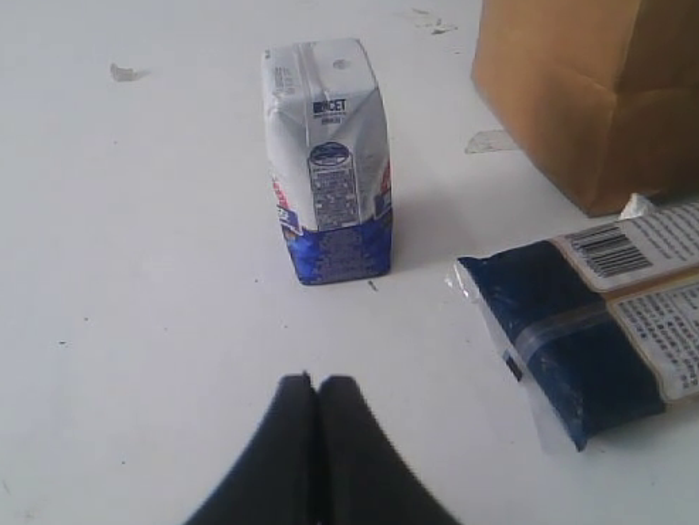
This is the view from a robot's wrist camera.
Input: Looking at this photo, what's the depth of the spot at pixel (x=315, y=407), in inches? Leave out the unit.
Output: 4.0
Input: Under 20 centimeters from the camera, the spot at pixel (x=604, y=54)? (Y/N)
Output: N
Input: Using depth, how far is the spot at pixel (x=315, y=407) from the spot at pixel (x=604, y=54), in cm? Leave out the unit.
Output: 25.5
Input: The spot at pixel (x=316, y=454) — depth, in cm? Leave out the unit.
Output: 9.1
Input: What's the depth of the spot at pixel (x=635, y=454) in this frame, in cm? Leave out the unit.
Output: 26.0
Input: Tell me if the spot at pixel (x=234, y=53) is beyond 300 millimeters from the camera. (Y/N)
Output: Y
